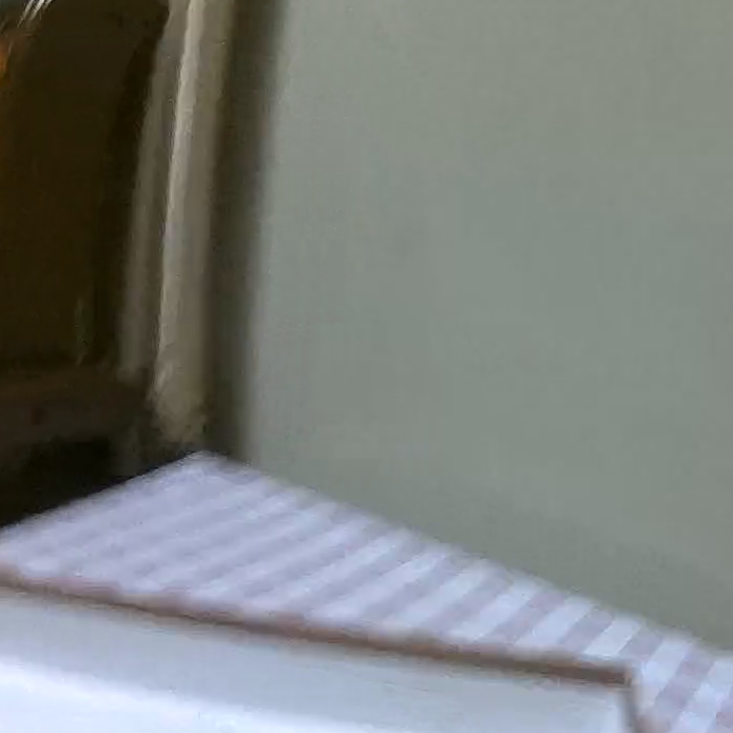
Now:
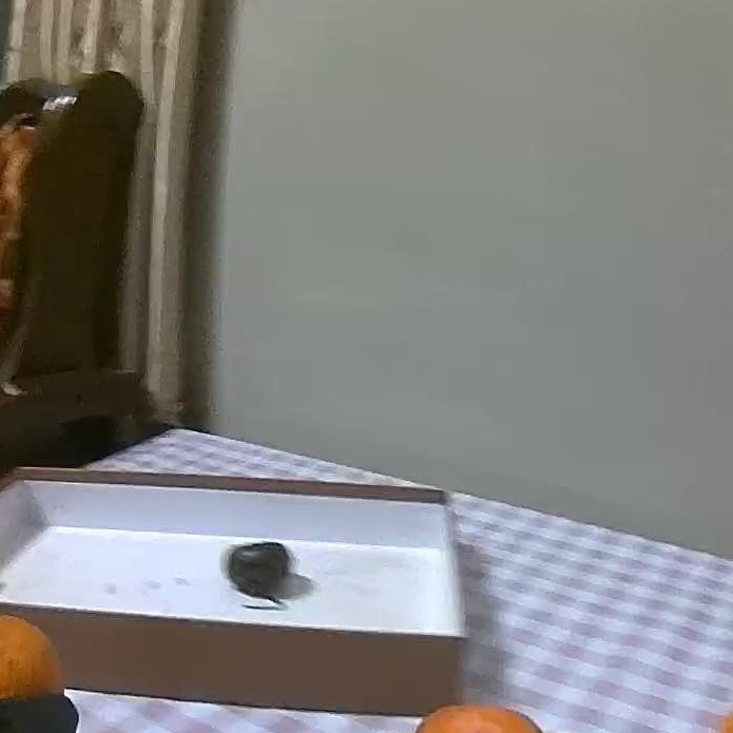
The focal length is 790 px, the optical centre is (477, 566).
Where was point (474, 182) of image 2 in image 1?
[663, 114]
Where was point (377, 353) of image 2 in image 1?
[491, 371]
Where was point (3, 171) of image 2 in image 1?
out of view
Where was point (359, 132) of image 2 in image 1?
[477, 33]
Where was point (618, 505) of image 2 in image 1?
out of view
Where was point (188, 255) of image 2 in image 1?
[222, 211]
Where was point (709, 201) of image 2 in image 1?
out of view
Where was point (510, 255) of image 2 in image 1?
[721, 235]
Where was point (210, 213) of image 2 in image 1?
[254, 152]
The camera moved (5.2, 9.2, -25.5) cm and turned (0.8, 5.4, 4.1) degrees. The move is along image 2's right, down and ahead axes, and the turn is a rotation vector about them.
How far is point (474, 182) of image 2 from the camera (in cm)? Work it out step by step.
In image 1: (663, 114)
Lens distortion: too large to triangulate
Estimated depth ≈ 63.7 cm
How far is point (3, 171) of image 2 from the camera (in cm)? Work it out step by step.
In image 1: out of view, so can't triangulate
Estimated depth ≈ 65.3 cm
